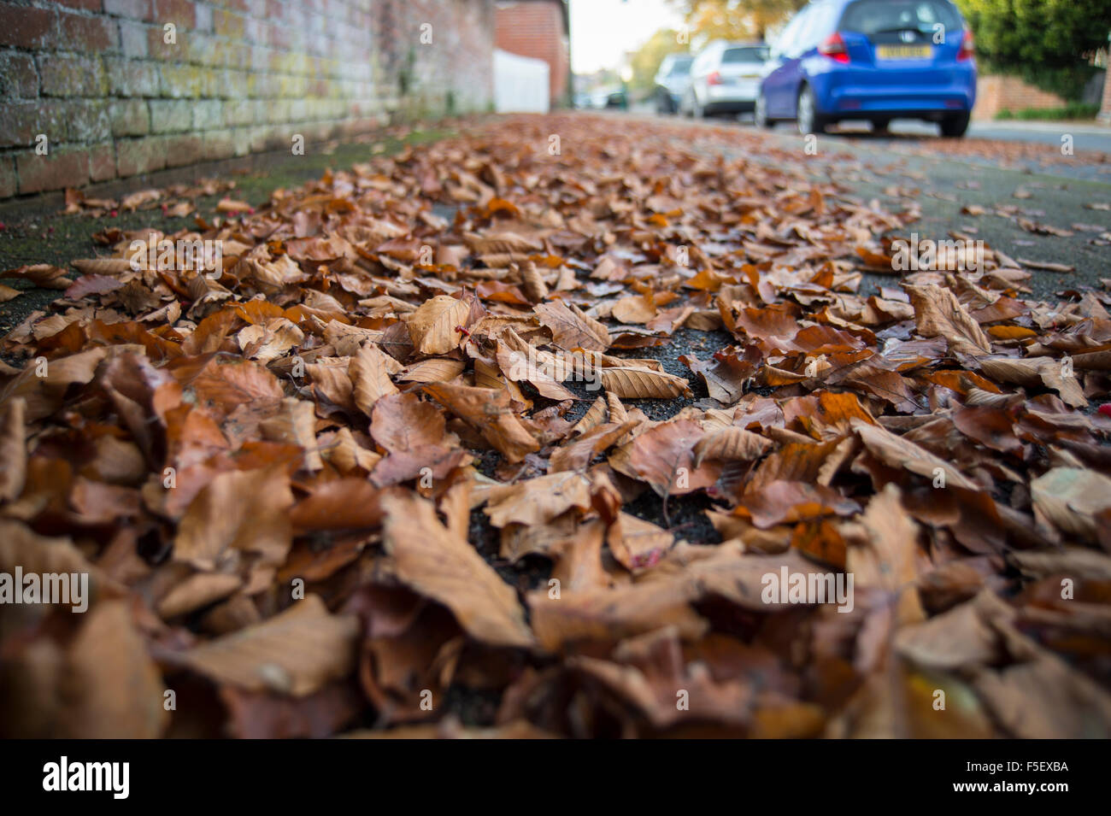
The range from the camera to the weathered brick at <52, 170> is 1.8 m.
